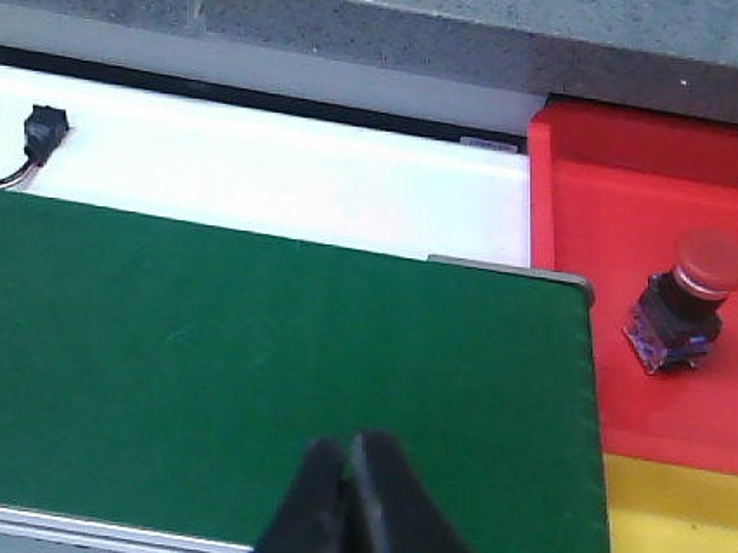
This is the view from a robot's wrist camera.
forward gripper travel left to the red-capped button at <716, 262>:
27 centimeters
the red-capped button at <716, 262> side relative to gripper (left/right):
right
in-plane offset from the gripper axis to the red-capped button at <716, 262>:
right 17 centimeters; down 6 centimeters
